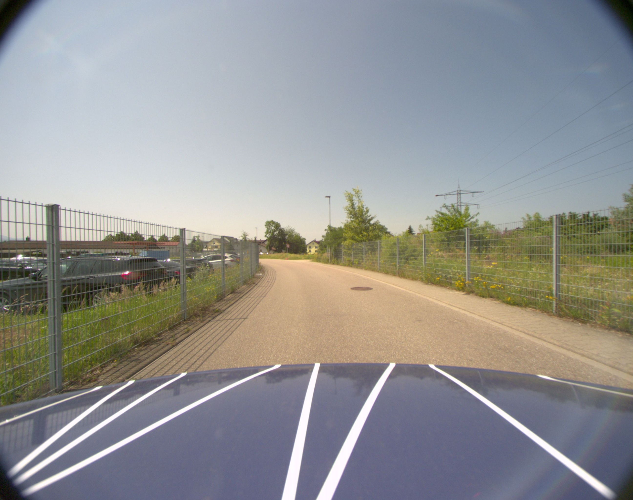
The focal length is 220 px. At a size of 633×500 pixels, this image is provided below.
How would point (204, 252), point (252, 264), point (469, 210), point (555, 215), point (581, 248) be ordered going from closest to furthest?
point (204, 252) < point (252, 264) < point (469, 210) < point (581, 248) < point (555, 215)

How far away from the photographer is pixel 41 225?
238 centimetres

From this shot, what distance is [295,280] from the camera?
12.8m

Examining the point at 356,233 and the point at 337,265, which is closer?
the point at 356,233

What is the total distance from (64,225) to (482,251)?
2048cm

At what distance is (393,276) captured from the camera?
40.7 ft

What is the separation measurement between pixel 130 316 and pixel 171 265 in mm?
1231

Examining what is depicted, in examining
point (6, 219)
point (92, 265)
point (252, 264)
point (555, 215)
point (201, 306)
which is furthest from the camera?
point (555, 215)

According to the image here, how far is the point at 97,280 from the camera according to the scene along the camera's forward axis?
298 centimetres

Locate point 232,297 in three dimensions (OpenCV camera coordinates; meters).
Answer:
(-3.14, 1.66, 8.21)

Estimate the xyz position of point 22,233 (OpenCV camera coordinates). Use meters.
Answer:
(-2.95, -0.19, 2.22)

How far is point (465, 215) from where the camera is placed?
17.3 meters

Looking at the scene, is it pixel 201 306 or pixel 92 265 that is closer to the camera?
pixel 92 265

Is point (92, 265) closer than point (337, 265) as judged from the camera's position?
Yes

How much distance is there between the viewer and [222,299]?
7.13m

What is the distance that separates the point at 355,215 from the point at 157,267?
18.0 meters

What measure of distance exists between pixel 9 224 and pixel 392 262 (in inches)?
577

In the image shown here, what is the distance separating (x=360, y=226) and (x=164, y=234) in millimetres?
16732

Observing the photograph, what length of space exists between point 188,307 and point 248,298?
302 centimetres

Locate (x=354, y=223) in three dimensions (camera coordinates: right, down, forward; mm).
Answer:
(3382, -2698, 20505)

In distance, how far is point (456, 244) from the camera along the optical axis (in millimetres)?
16628

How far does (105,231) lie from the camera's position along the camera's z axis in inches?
120

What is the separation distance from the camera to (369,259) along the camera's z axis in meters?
15.6
